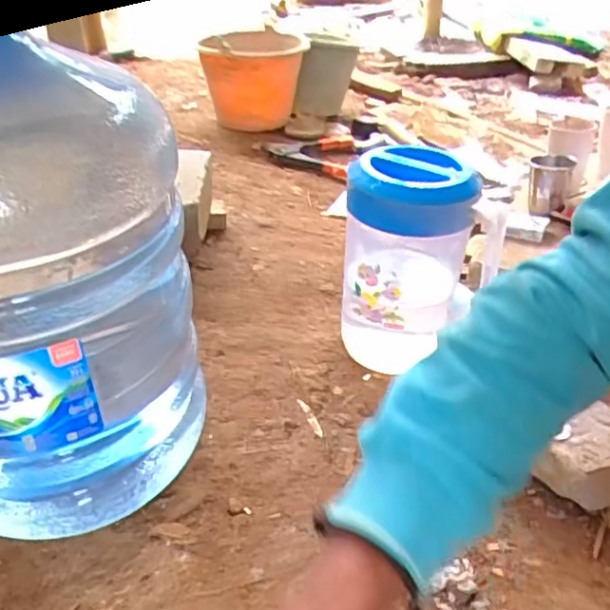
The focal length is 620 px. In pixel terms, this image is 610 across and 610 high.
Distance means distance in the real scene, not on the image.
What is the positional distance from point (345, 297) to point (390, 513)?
637 millimetres

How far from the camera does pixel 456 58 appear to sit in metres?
2.011

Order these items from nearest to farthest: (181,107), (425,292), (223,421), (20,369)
(20,369) → (223,421) → (425,292) → (181,107)

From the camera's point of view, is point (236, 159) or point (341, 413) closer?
point (341, 413)

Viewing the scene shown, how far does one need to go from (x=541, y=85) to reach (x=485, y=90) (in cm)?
16.5

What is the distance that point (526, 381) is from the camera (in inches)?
12.01

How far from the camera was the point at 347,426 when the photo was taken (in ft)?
2.355

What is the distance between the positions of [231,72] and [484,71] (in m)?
0.927

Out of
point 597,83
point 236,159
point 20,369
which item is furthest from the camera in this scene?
point 597,83

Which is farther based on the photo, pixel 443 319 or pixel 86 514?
pixel 443 319

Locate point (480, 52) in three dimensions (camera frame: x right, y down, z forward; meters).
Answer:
(0.583, -0.840, 2.056)

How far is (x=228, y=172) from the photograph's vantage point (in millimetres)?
1262

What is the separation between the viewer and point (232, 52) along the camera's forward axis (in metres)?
1.390

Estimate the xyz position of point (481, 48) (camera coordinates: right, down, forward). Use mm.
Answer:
(597, -867, 2091)

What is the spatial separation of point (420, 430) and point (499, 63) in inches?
79.73

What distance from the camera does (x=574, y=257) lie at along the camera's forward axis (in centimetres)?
32.5

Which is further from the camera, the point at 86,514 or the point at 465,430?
the point at 86,514

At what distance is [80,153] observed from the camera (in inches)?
17.35

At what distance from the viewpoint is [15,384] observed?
0.427 m

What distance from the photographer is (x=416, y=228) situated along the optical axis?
2.217 feet

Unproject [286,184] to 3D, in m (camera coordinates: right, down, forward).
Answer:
(-0.038, -0.246, 1.264)

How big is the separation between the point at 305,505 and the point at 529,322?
1.208 ft

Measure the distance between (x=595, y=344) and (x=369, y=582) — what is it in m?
0.158
